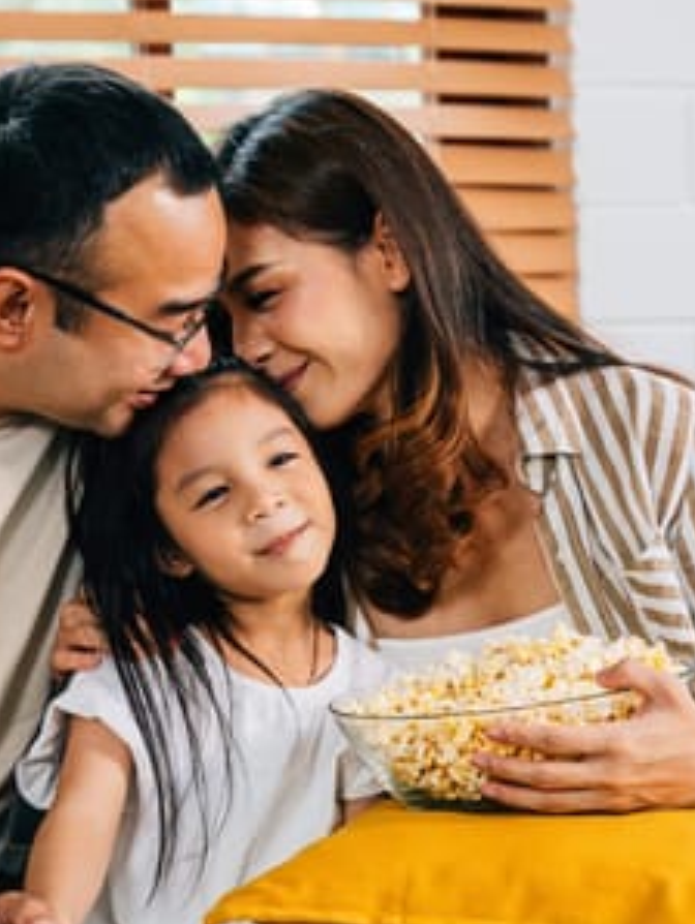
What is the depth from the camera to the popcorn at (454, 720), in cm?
155.9
